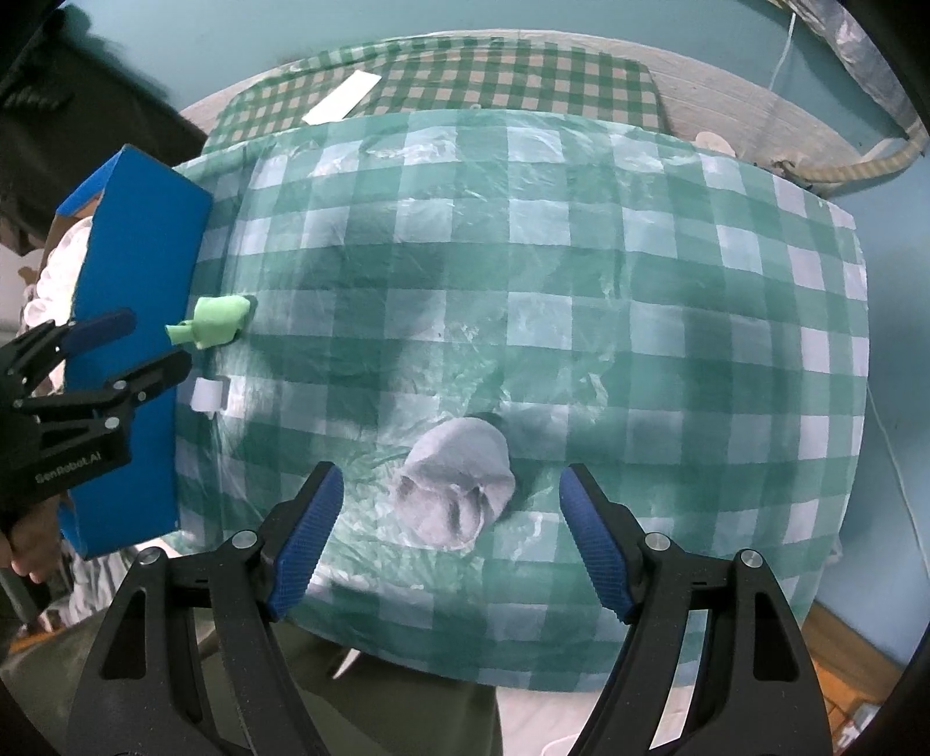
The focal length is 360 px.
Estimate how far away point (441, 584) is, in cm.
18.8
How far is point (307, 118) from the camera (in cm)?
62.8
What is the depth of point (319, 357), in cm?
21.0
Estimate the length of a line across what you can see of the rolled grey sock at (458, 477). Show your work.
Physical span: about 6.4 cm
Edges: (411, 531), (500, 431)
Apparent span = sqrt((500 - 411)^2 + (531 - 431)^2) = 134 px
